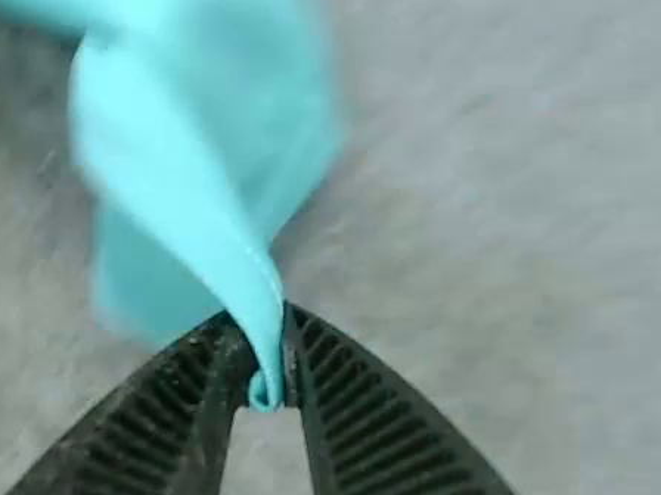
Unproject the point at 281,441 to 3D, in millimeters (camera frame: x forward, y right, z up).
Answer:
(332, -25, -96)

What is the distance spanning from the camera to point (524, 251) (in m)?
0.39

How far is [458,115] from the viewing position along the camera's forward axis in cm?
36.5

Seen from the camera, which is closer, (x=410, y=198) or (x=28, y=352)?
(x=28, y=352)

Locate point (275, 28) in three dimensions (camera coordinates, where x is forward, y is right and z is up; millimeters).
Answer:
(282, -23, 92)

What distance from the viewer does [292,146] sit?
298 millimetres

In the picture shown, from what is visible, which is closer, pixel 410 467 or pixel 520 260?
pixel 410 467

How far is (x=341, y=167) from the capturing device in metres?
0.34

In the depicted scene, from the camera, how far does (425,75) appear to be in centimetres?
35.7

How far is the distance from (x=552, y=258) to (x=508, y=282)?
1.29 inches

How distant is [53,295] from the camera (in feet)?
0.94

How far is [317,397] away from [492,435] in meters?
0.30

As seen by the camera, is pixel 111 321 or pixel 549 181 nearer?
pixel 111 321

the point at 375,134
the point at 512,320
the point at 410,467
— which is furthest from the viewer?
the point at 512,320

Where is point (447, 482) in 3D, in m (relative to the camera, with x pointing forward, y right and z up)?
(0.090, 0.016, -0.031)

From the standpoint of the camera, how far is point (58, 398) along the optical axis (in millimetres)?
290

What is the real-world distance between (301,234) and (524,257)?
13.5 centimetres

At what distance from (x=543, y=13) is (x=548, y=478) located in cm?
26.5

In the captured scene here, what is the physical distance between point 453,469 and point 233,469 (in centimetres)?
25.3

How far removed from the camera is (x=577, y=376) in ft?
1.33

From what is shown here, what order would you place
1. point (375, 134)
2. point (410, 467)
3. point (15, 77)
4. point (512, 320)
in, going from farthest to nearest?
point (512, 320) > point (375, 134) > point (15, 77) > point (410, 467)

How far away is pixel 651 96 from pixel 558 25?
0.08m

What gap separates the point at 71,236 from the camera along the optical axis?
29.0cm
